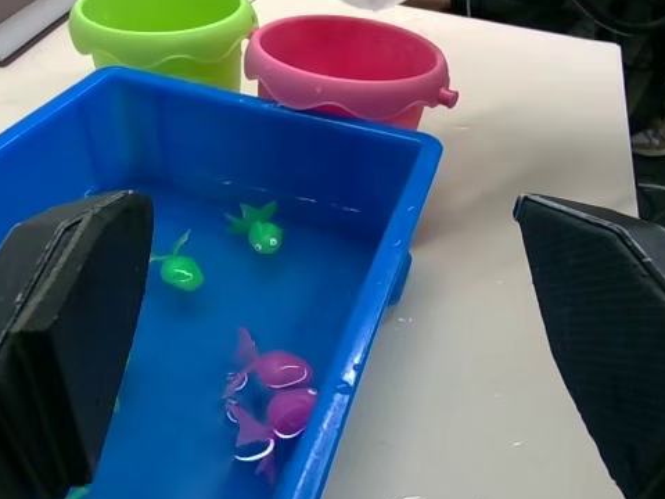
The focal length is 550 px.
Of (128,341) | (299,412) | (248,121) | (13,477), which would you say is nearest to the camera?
(13,477)

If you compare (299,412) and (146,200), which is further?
(299,412)

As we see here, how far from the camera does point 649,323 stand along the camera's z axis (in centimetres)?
6.6

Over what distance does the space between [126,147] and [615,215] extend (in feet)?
0.961

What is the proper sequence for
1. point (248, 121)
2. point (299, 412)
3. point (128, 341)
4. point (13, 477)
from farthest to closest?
point (248, 121) → point (299, 412) → point (128, 341) → point (13, 477)

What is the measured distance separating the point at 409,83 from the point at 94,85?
166 millimetres

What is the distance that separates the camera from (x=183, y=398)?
226mm

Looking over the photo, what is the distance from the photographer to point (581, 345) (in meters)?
0.081

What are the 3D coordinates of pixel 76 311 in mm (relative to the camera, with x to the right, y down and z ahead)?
(-30, 7, 62)

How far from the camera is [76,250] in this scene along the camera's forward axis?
6.5 centimetres

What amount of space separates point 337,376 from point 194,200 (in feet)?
0.630

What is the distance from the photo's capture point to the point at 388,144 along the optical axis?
10.91 inches

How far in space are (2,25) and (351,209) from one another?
37.4cm

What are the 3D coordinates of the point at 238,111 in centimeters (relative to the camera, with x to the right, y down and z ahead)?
(-5.1, -7.5, 29.1)

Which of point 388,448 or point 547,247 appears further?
point 388,448

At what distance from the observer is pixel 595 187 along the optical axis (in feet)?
1.273

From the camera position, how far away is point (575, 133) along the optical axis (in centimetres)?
44.2

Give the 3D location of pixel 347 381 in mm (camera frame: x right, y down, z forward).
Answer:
(4, 41, 172)

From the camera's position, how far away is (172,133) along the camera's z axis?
310 millimetres

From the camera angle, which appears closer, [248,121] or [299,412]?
[299,412]

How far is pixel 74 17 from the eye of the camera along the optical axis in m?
0.310

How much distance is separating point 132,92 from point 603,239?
0.282 m

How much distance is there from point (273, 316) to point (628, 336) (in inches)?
8.02
